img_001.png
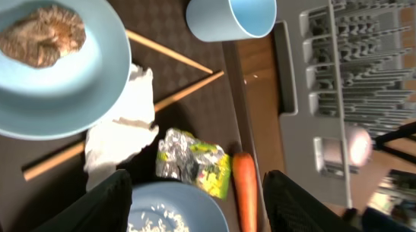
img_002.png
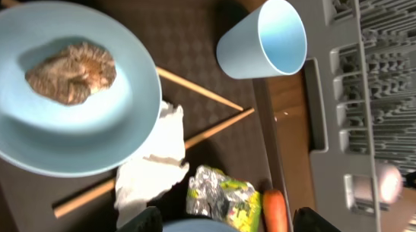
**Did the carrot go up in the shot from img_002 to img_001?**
Yes

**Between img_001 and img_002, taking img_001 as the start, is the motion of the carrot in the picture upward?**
No

